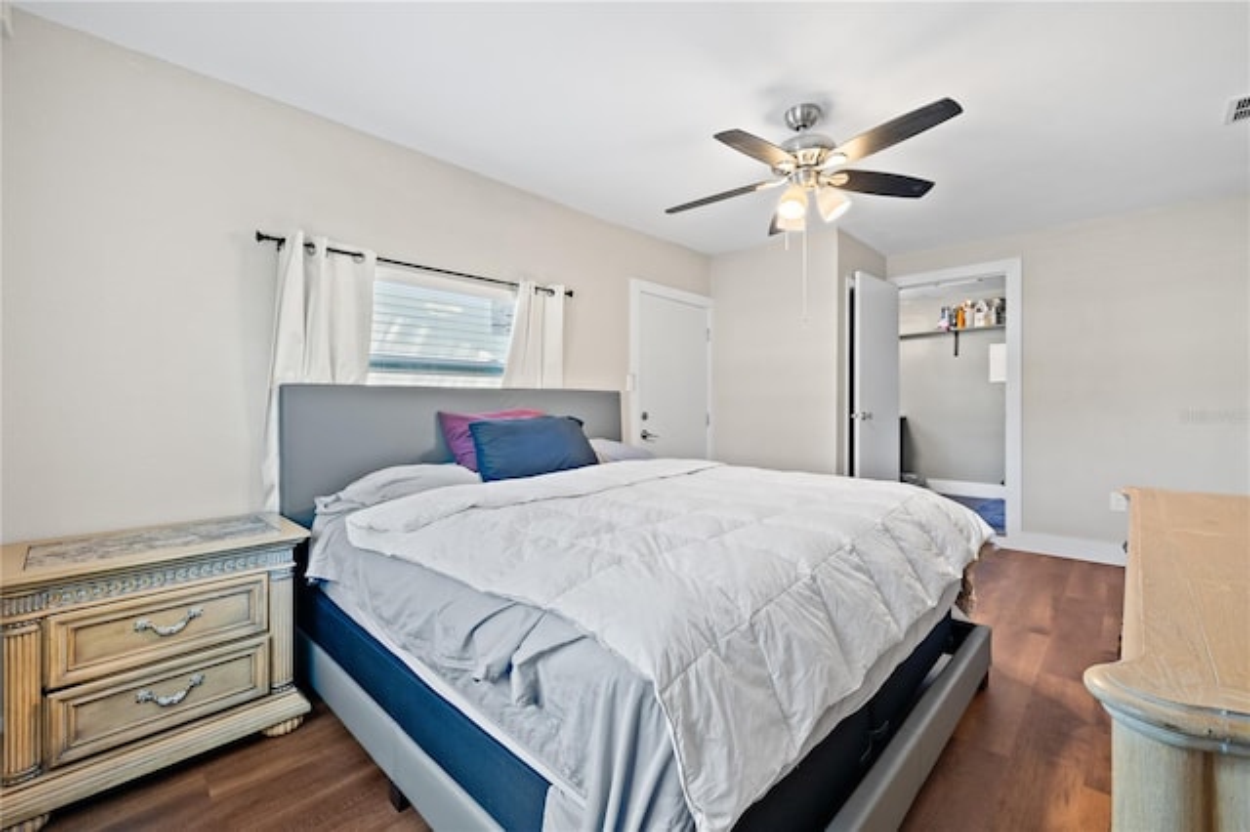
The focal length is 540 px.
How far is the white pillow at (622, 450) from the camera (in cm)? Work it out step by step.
Opposite edges: (595, 452), (652, 453)
Physical size ≈ 33.9 cm
Size in the image = √((652 - 595)² + (453 - 452)²) = 57 px
Depth = focal length · physical size / size in the image = 540 · 33.9 / 57 = 321.2 cm
